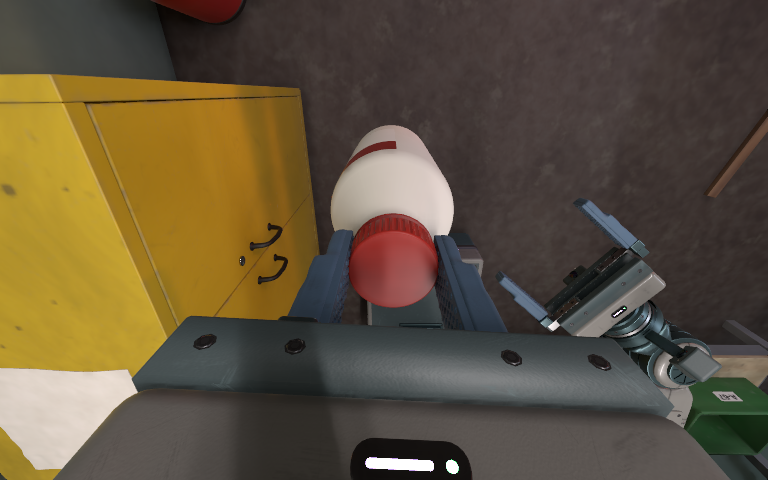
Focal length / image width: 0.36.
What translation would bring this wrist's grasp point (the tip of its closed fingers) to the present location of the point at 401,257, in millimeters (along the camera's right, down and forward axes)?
(3, 3, -26)

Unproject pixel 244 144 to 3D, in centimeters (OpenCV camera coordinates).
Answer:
(-30.2, -20.7, 64.2)

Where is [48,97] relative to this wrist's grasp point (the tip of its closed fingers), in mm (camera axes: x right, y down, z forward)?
(-323, -140, 117)

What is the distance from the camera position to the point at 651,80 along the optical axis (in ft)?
3.46

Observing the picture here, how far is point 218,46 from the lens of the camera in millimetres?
1023

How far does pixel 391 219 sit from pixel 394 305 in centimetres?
4.4

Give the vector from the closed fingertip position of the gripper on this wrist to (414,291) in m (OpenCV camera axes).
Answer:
(0.010, 0.021, -0.018)

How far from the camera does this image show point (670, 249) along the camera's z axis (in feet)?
4.44

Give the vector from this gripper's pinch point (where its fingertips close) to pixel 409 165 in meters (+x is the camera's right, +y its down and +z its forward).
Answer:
(0.011, -0.050, 0.015)

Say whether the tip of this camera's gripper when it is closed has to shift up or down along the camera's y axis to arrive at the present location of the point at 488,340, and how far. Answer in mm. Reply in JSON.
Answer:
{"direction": "down", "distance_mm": 20}

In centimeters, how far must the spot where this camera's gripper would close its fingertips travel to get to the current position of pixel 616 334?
34.2

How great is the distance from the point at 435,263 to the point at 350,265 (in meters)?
0.04

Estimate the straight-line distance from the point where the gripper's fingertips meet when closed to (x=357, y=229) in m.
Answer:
0.02

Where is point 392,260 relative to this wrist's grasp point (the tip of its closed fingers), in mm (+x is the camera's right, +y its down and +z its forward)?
(-1, 5, -26)

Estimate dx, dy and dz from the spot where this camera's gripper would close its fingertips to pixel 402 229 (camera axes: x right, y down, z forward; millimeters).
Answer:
(4, -9, -29)

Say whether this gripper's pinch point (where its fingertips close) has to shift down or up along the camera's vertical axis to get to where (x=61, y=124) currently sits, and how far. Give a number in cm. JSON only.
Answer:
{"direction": "up", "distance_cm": 11.8}

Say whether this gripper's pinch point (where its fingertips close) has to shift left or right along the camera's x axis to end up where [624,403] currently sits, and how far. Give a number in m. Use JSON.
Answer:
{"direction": "right", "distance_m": 0.044}

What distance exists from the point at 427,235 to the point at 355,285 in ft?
0.14

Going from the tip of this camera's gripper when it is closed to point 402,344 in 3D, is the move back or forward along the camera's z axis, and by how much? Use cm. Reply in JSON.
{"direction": "back", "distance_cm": 9.3}

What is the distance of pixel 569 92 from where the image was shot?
1074 millimetres
